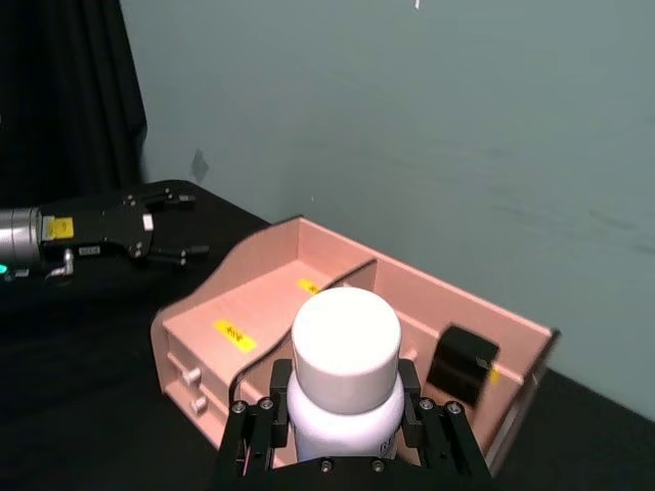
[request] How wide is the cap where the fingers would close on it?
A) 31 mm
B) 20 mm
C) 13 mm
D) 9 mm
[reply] A)
